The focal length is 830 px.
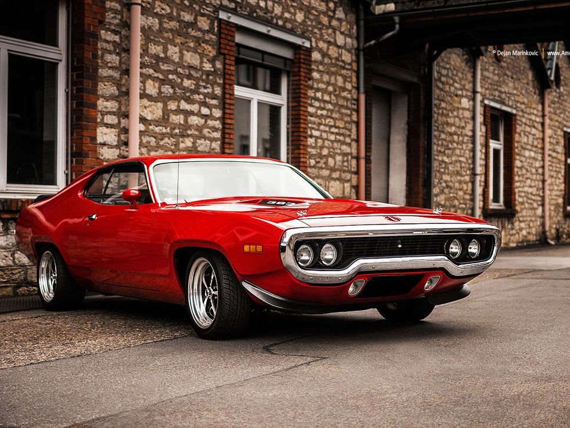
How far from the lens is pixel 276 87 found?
42.7 ft

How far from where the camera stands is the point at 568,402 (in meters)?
3.87

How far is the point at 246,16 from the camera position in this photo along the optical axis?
1185 cm

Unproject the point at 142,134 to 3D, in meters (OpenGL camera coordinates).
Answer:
(-1.74, 0.97, -10.12)

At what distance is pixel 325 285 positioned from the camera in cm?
530

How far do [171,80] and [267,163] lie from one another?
12.8ft

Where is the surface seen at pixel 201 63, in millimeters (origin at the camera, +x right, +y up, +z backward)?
(-1117, 2012, -11052)

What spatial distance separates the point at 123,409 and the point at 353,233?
204 cm

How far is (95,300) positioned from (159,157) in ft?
7.78

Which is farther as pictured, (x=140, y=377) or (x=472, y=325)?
(x=472, y=325)

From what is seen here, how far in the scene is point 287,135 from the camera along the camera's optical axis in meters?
13.1

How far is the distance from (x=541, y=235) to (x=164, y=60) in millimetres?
15477

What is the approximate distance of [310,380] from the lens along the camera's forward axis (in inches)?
173

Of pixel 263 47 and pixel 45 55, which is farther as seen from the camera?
pixel 263 47

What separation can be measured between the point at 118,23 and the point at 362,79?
5722 mm

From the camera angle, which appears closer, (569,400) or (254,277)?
(569,400)

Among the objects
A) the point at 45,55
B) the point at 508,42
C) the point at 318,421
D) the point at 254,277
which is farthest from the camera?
the point at 508,42

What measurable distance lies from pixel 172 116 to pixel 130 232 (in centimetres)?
441

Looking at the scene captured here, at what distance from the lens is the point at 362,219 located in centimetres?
547

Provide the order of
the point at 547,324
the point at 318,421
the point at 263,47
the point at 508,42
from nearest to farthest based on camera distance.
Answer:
the point at 318,421, the point at 547,324, the point at 263,47, the point at 508,42

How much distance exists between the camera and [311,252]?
17.4 ft

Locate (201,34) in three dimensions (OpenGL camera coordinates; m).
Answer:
(-1.11, 2.39, -11.07)

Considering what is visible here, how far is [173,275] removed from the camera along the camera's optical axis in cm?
599
